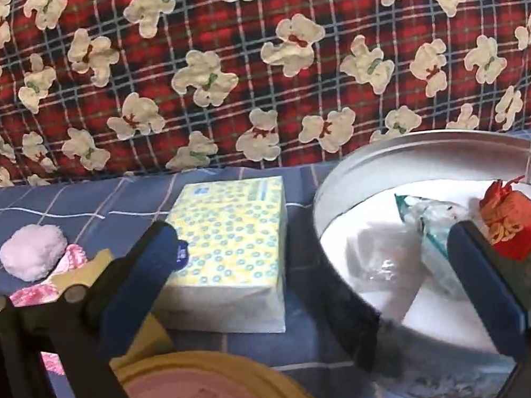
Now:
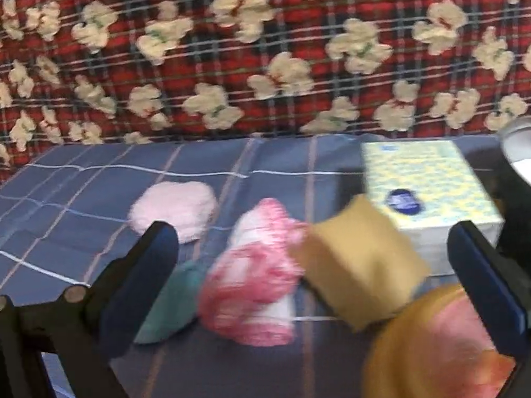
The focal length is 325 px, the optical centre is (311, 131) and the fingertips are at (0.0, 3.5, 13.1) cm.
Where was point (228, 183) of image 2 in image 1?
[87, 224]
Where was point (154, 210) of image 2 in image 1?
[13, 251]
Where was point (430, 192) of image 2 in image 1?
[205, 245]
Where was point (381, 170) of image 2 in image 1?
[175, 217]
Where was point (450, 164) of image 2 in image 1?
[253, 209]
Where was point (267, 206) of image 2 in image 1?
[71, 252]
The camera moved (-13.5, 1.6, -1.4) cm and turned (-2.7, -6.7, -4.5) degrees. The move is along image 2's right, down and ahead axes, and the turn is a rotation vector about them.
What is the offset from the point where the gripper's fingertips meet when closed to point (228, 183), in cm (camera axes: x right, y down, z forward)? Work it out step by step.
Match in image 1: (87, 224)
Lens distortion: too large to triangulate
Depth ≈ 33.8 cm
Right of the camera ≈ -9.0 cm
Down from the camera ≈ 5.6 cm
Offset = (right, down, depth) - fingertips = (-9.0, 5.6, 33.8) - (0.0, 3.5, 13.1) = (-9.0, 2.1, 20.7) cm
Would closing now pinch that exact spot? no
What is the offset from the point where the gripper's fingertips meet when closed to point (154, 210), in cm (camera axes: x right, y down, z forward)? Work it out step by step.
Match in image 1: (13, 251)
Lens distortion: too large to triangulate
Depth ≈ 24.3 cm
Right of the camera ≈ -13.1 cm
Down from the camera ≈ 6.6 cm
Offset = (right, down, depth) - fingertips = (-13.1, 6.6, 24.3) - (0.0, 3.5, 13.1) = (-13.1, 3.1, 11.2) cm
Would closing now pinch that exact spot? no
